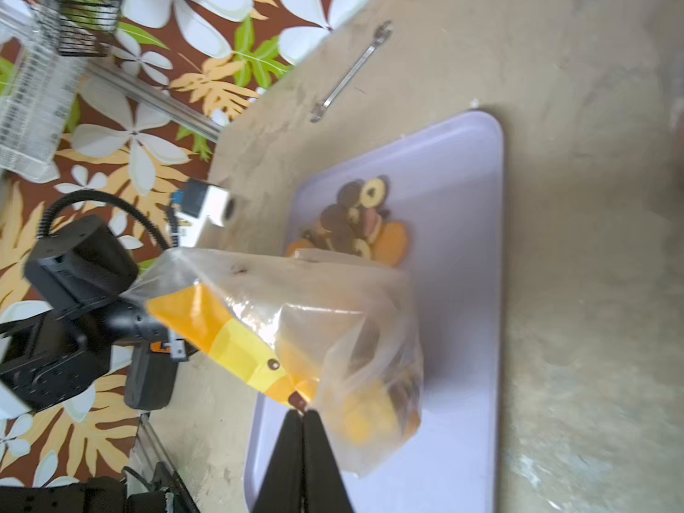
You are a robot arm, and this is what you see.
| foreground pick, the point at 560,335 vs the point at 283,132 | The point at 560,335 |
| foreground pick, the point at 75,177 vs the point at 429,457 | The point at 429,457 |
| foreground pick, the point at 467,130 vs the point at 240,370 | The point at 240,370 |
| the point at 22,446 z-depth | 0.553 metres |
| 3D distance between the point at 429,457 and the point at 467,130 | 0.242 metres |
